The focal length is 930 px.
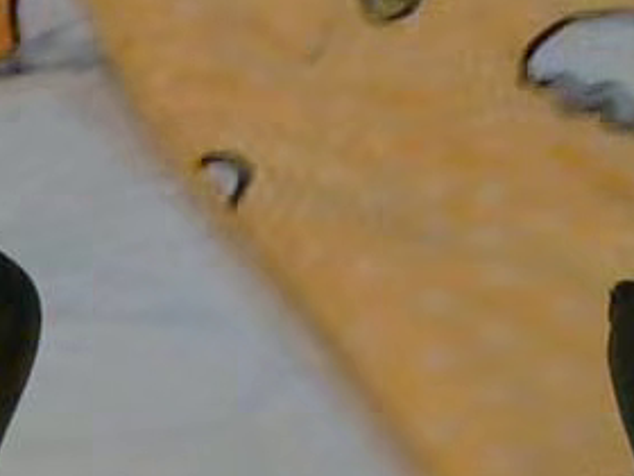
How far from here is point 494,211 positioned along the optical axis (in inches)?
15.44

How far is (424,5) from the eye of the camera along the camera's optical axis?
20.95 inches

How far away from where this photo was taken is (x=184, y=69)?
1.536 ft

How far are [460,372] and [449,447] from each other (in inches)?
1.20

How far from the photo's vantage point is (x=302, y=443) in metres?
0.327

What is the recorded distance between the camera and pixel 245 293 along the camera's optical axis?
380mm

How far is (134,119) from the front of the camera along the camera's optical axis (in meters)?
0.487

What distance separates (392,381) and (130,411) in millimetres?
98

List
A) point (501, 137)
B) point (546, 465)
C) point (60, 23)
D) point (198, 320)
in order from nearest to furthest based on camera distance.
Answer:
point (546, 465) < point (198, 320) < point (501, 137) < point (60, 23)

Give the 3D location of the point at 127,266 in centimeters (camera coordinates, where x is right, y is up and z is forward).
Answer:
(-8.3, -1.3, 40.1)

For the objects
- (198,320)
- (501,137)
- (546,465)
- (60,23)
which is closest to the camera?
(546,465)

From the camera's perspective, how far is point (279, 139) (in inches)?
17.05

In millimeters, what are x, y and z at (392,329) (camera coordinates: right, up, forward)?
(27, -34, 339)

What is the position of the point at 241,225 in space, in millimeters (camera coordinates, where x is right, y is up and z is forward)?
(-32, 5, 392)

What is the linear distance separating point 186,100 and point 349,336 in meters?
0.171

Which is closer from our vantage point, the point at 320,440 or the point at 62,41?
the point at 320,440

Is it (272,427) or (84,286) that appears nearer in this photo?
(272,427)

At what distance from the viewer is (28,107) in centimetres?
51.8

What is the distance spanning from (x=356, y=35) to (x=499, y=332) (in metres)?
0.229

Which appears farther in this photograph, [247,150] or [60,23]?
[60,23]

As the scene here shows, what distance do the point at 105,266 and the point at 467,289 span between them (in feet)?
0.516

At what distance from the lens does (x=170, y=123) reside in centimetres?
44.3

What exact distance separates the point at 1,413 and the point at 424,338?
256 mm
